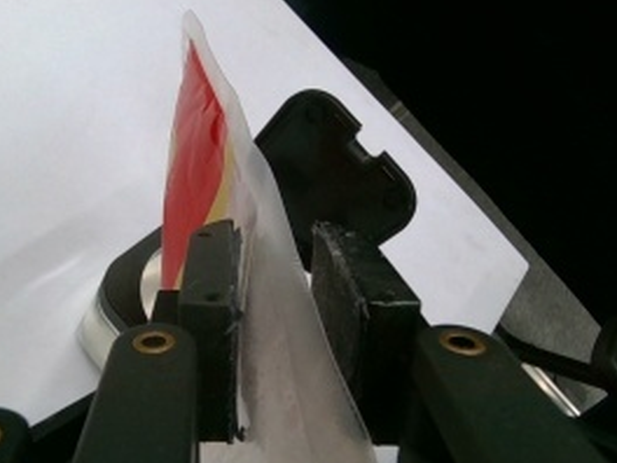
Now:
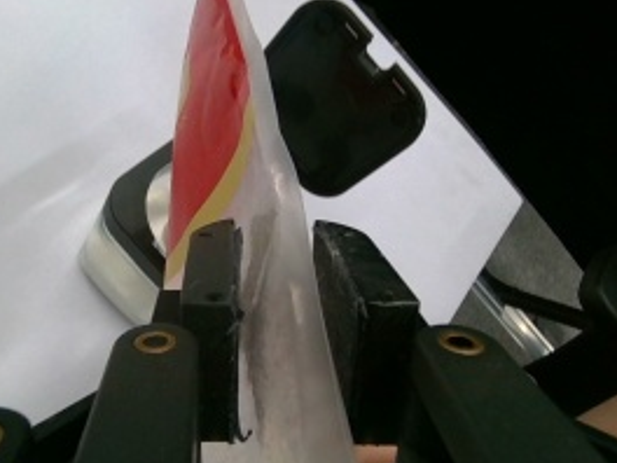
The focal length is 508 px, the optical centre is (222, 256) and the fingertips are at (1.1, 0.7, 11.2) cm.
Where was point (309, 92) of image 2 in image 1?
[303, 173]
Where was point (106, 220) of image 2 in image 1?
[101, 300]
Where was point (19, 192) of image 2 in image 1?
[20, 268]
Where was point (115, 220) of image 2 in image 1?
[110, 301]
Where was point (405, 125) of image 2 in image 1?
[397, 209]
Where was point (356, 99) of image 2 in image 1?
[348, 183]
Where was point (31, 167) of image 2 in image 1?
[32, 242]
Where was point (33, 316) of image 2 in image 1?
[31, 392]
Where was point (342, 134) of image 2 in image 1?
[334, 212]
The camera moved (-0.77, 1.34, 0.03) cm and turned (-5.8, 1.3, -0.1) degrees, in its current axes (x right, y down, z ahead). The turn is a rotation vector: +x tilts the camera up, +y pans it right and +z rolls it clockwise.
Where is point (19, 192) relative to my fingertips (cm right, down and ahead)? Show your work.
In image 1: (20, 268)
Lens distortion: small
Without the rotation = (20, 268) rotated by (5.8, -1.3, 0.1) degrees = (6, 216)
Disparity in y = 216 - 192 = 24 px
Pixels from centre = 216 - 256 = -40 px
Depth = (focal length * move down - pixels from centre * move ahead) / disparity = (508 * 1.34 - (-40) * 0.03) / 24 = (680.72 - (-1.2)) / 24 = 681.92 / 24 = 28.4 cm
Right of the camera = (x - centre x) * depth / focal length = (19 - 222) * 28.4 / 508 = -11.3 cm
Down from the camera = (y - centre y) * depth / focal length = (192 - 256) * 28.4 / 508 = -3.6 cm
From the fingertips = (right, down, depth) - fingertips = (-11.3, -3.6, 28.4) - (1.1, 0.7, 11.2) = (-12.4, -4.3, 17.2) cm
If I closed now, would that point be between the fingertips? no
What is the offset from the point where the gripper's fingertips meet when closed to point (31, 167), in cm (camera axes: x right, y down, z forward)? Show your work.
In image 1: (32, 242)
Lens distortion: small
Without the rotation = (32, 242) rotated by (5.8, -1.3, 0.1) degrees = (17, 190)
Disparity in y = 190 - 167 = 23 px
Pixels from centre = 190 - 256 = -66 px
Depth = (focal length * move down - pixels from centre * move ahead) / disparity = (508 * 1.34 - (-66) * 0.03) / 23 = (680.72 - (-1.98)) / 23 = 682.7 / 23 = 29.7 cm
Right of the camera = (x - centre x) * depth / focal length = (31 - 222) * 29.7 / 508 = -11.2 cm
Down from the camera = (y - centre y) * depth / focal length = (167 - 256) * 29.7 / 508 = -5.2 cm
From the fingertips = (right, down, depth) - fingertips = (-11.2, -5.2, 29.7) - (1.1, 0.7, 11.2) = (-12.3, -5.9, 18.5) cm
If I closed now, would that point be between the fingertips? no
